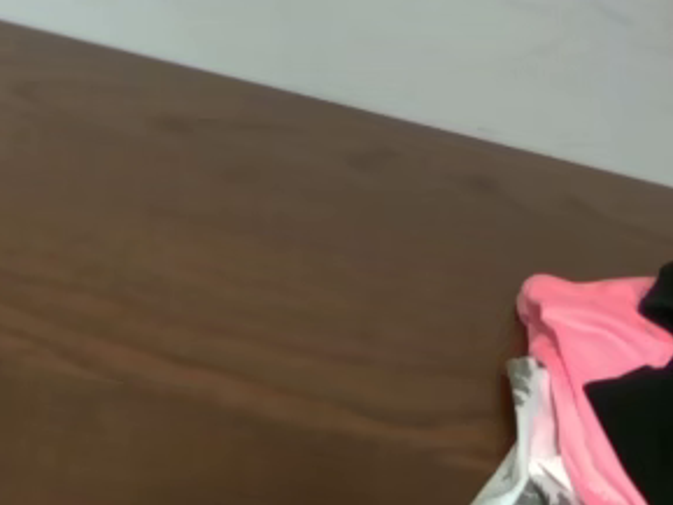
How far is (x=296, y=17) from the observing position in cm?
57.6

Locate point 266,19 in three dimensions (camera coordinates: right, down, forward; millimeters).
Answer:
(-55, -182, 579)

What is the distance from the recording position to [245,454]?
1.012 feet

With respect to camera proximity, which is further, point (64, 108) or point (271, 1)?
point (271, 1)

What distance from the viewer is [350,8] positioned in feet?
1.866

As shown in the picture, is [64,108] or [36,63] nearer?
[64,108]

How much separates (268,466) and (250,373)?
0.051 metres

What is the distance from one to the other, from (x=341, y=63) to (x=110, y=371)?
348 millimetres

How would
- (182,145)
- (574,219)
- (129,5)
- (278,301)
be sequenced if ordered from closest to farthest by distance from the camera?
(278,301)
(182,145)
(574,219)
(129,5)

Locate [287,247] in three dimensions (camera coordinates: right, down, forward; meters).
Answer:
(-0.028, -0.003, 0.428)

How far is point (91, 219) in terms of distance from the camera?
0.411 m

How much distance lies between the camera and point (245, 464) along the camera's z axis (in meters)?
0.304

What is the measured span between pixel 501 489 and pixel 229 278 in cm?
17.0

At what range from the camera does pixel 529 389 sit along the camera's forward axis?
1.096 feet

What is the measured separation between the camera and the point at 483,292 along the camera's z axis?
0.437m

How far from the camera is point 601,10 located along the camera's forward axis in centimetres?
55.3

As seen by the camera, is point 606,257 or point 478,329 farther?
point 606,257

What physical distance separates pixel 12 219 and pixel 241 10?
0.268 metres

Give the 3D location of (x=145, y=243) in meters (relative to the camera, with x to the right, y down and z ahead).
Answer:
(-0.102, -0.005, 0.404)

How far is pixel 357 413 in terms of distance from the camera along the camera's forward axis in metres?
0.339

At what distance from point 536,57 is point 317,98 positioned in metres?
0.175

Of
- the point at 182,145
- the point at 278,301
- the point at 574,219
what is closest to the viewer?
the point at 278,301

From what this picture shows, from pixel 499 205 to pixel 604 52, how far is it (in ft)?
0.520
